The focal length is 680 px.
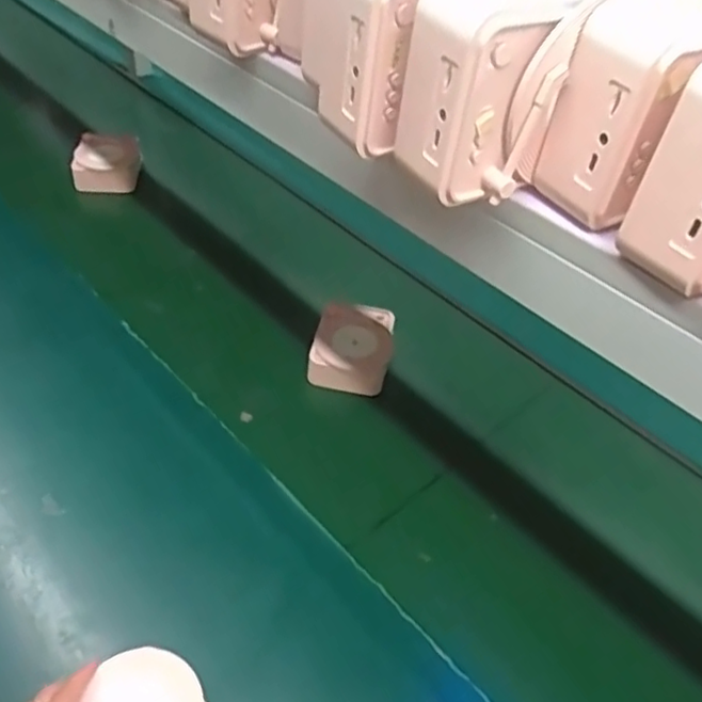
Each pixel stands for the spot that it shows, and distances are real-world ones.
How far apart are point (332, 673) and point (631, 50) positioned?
21.84 inches

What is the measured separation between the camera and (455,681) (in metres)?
0.60

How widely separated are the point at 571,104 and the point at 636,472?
712 millimetres

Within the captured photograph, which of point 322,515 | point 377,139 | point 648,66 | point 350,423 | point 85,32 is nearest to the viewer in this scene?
point 648,66

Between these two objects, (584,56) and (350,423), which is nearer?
(584,56)

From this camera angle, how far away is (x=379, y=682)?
0.61 meters

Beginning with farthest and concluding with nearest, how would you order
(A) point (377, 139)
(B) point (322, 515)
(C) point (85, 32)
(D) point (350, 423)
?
(C) point (85, 32) > (D) point (350, 423) > (B) point (322, 515) > (A) point (377, 139)

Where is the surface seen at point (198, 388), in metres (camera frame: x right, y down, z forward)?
(-0.192, 0.048, 0.860)

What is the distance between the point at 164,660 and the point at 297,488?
0.26 metres

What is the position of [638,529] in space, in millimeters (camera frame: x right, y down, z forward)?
(389, 242, 921)

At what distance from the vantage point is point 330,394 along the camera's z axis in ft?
2.86

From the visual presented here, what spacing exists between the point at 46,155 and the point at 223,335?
1.754 feet

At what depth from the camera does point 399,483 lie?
795 mm

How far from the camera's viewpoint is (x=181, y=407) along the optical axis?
82.6 cm

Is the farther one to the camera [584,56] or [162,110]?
[162,110]

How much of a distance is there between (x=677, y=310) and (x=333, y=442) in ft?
1.82

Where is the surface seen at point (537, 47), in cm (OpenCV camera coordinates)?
(8.3, -13.5, 30.3)

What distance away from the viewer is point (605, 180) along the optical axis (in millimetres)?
320

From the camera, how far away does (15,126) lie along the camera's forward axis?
125.7 centimetres

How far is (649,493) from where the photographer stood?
90.6 centimetres

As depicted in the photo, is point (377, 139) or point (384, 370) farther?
point (384, 370)

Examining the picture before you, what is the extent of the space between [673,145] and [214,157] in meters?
1.25

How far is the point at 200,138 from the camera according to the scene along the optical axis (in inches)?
55.23
